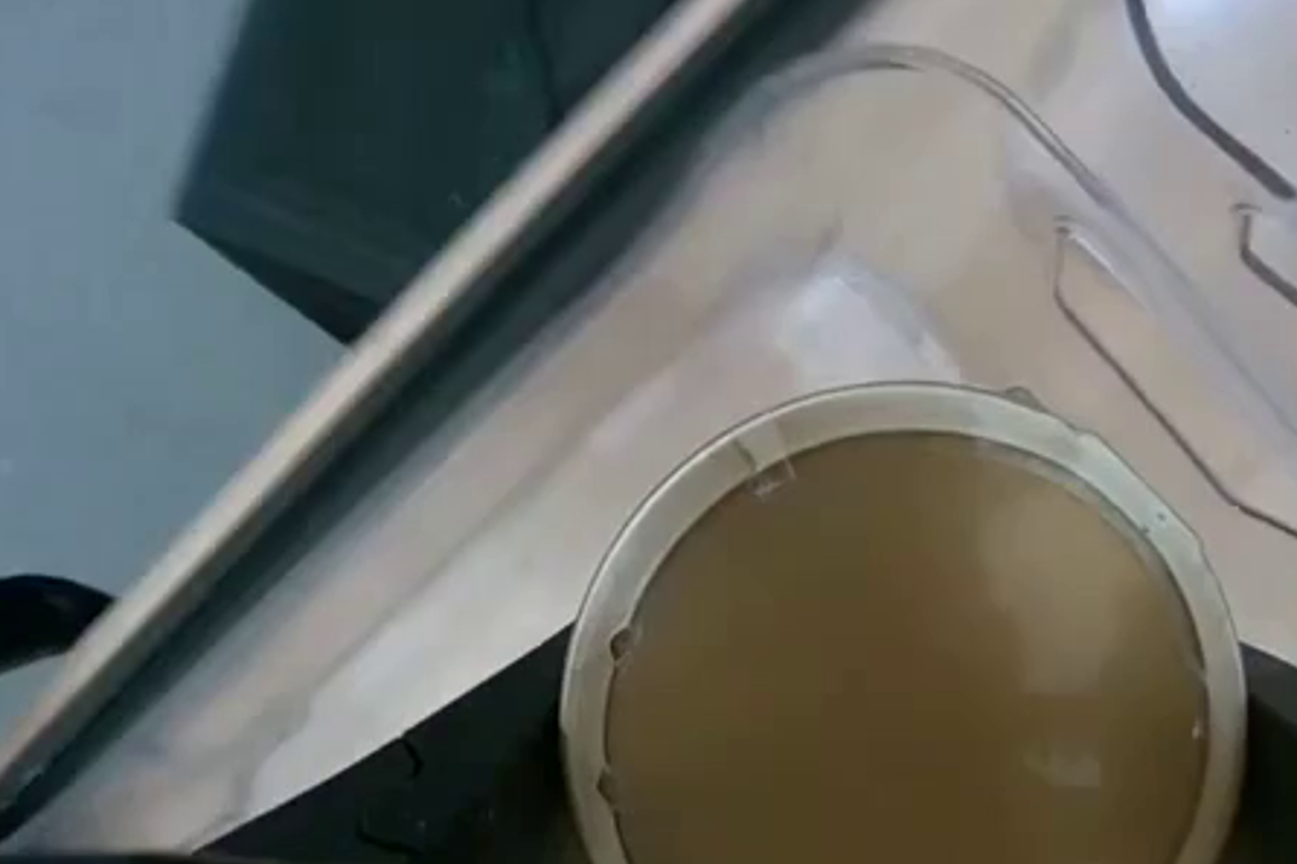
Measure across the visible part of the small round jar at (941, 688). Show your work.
True size ≈ 5.7 cm
Opposite edges: (562, 688), (1246, 688)
Size in pixels = 1246 - 562 = 684 px
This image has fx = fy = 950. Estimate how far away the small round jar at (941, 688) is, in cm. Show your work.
Depth = focal length · true size / size in pixels = 950 · 5.7 / 684 = 7.9 cm
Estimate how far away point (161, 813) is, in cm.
24.6
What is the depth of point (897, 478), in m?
0.077
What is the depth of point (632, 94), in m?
0.212
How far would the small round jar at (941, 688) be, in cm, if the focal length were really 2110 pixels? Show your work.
Depth = focal length · true size / size in pixels = 2110 · 5.7 / 684 = 17.6 cm
